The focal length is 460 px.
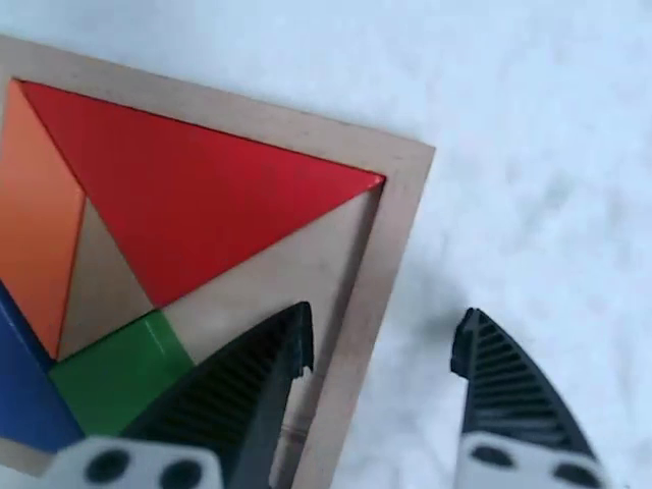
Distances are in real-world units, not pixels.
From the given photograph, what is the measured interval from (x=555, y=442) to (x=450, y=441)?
54 millimetres

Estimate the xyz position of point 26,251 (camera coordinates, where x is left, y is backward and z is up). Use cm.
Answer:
(8.6, -12.8, -0.2)

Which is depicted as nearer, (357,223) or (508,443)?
(508,443)

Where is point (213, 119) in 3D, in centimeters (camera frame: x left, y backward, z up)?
(3.1, -11.8, 3.2)

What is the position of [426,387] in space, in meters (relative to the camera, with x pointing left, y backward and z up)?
(-0.025, -0.128, -0.040)

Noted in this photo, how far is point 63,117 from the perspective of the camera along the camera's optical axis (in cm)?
12.2

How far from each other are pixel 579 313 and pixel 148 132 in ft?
0.401

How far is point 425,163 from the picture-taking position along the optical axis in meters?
0.115

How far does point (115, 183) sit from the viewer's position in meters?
0.124

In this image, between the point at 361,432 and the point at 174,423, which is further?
the point at 361,432

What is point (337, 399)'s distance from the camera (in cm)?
12.9

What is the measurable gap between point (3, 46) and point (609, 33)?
153 mm

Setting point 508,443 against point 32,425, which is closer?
point 508,443

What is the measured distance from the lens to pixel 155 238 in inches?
4.93

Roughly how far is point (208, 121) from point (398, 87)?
4.9 centimetres

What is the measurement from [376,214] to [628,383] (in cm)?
8.2

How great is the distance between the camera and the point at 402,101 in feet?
0.376

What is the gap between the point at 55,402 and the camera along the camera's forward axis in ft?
0.430

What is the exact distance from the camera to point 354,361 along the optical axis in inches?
4.99

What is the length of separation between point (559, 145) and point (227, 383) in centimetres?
9.6

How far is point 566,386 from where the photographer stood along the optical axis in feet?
0.411
